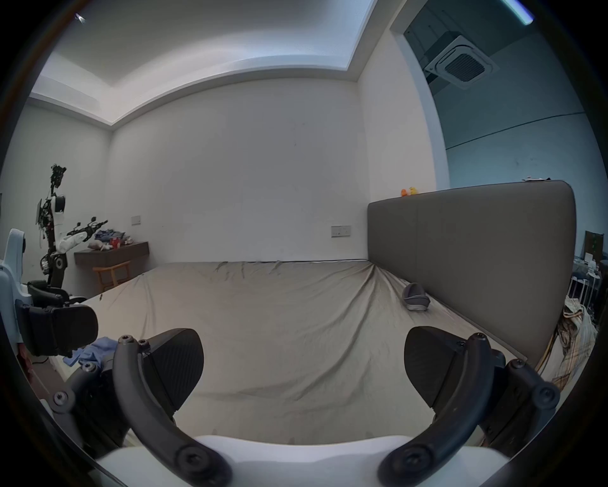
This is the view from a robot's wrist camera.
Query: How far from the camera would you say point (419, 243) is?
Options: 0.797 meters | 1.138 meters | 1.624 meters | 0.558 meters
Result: 0.797 meters
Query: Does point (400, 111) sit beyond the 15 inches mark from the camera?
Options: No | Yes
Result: Yes
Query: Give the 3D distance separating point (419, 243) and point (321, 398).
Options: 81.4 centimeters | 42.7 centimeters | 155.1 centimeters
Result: 81.4 centimeters
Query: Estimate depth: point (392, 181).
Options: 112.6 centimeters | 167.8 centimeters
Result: 112.6 centimeters
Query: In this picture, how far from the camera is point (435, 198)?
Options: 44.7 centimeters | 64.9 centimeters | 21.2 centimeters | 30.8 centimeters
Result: 64.9 centimeters
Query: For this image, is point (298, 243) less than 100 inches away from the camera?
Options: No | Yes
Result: Yes
